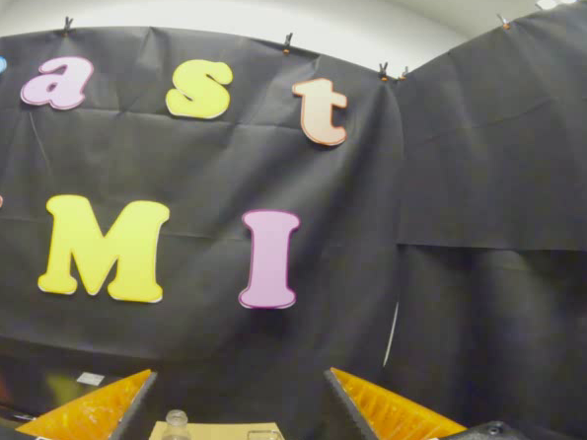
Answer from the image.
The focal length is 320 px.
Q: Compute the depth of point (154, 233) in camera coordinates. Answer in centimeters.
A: About 76.7 cm from the camera.
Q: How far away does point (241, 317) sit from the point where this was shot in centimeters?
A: Maybe 79.6 cm.
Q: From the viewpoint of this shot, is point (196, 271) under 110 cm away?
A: yes
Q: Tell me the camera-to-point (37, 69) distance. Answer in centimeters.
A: Depth: 68.8 cm.
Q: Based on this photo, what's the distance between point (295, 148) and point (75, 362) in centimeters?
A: They're about 94.7 cm apart.
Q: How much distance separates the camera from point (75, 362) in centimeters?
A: Estimated at 61.6 cm.
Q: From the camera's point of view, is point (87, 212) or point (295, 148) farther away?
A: It's point (295, 148).
